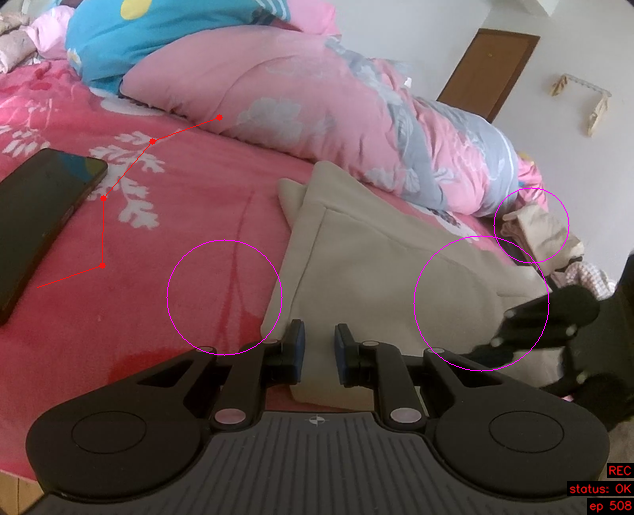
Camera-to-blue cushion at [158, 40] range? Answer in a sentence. Its depth is about 28.1 centimetres.
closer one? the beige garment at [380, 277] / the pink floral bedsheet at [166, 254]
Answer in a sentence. The closer one is the pink floral bedsheet.
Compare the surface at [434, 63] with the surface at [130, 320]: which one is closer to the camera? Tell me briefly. Closer: the surface at [130, 320]
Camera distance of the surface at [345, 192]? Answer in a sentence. I'd estimate 25.9 centimetres.
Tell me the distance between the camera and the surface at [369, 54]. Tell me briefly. Close to 216.6 centimetres.
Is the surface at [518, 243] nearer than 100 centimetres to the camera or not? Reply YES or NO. YES
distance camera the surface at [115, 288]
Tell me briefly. About 12.3 centimetres from the camera.
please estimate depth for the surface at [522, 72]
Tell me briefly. Estimated at 159.3 centimetres.
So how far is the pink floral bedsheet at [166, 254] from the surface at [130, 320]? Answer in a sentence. They're about 5.1 centimetres apart.
